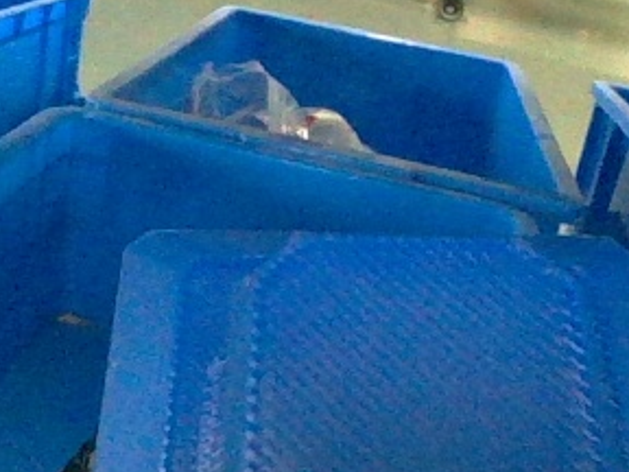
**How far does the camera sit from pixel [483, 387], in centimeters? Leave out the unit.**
6.6

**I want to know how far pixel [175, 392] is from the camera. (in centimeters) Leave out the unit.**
6.6

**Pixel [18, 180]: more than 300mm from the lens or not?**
yes

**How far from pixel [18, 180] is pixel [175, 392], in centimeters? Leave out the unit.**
48.2

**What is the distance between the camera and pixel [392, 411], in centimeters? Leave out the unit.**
6.5

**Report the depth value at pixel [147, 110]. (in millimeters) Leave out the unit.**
609

